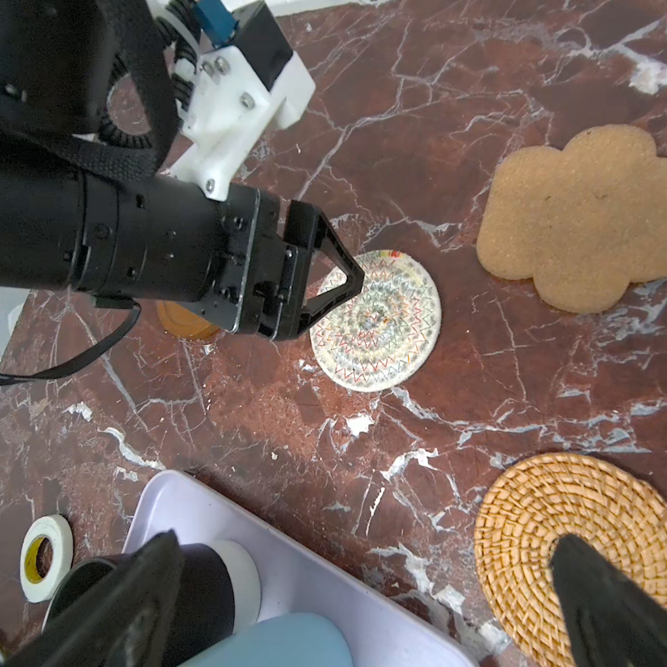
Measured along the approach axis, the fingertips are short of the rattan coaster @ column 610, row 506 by 7.9 centimeters.
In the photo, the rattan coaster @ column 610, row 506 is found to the right of the gripper.
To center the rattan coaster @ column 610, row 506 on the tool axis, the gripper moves 13.6 centimeters to the right and 8.0 centimeters down.
